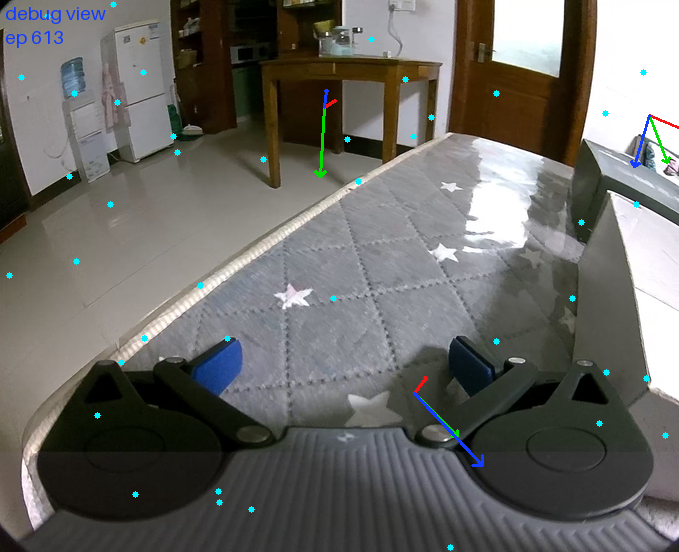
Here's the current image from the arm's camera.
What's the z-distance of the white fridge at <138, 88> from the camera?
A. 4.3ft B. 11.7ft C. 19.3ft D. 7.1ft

D

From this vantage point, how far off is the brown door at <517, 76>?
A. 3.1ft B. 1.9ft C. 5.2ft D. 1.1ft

C

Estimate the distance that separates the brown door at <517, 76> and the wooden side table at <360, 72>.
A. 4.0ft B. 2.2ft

A

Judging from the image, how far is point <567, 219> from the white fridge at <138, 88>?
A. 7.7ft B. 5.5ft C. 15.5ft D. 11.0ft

D

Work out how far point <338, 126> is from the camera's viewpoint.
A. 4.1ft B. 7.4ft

B

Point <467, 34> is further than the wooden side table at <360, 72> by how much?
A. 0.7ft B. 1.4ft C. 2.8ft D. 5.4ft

A

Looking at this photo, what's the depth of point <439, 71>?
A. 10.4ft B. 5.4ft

B

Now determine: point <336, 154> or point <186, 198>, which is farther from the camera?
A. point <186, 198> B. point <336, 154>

B

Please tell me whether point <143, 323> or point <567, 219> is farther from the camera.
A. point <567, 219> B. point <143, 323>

A

